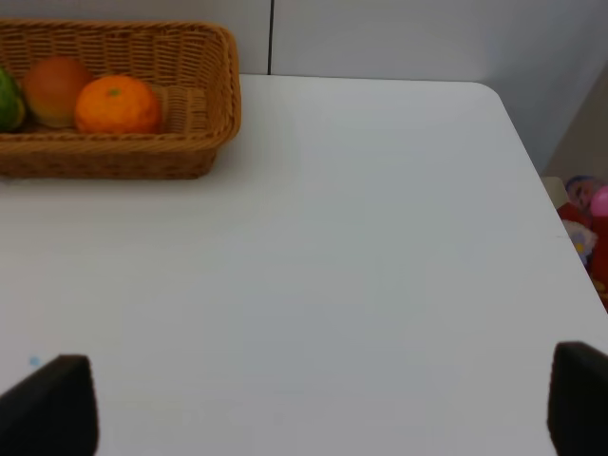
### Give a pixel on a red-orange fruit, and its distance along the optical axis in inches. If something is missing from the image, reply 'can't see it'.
(56, 87), 20.5 in

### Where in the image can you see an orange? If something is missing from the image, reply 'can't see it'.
(117, 105)

